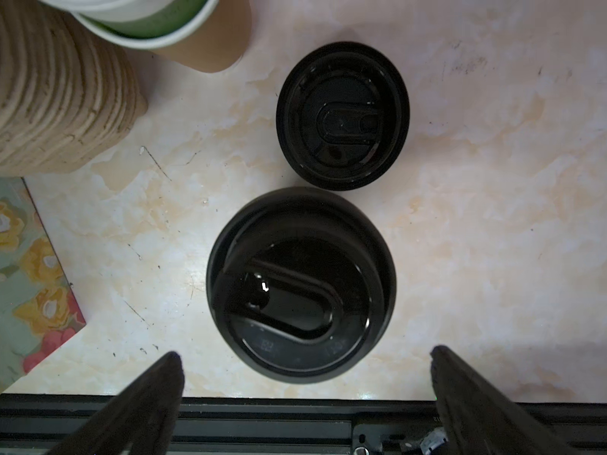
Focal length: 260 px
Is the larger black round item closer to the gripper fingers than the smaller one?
Yes, the larger one is closer to the gripper fingers.
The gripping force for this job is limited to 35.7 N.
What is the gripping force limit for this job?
The gripping force limit is 35.7 N.
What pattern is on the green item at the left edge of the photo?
A floral pattern
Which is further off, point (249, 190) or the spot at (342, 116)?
Point (249, 190)
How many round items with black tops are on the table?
There are two round items with black tops.
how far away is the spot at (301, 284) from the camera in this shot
~105 mm
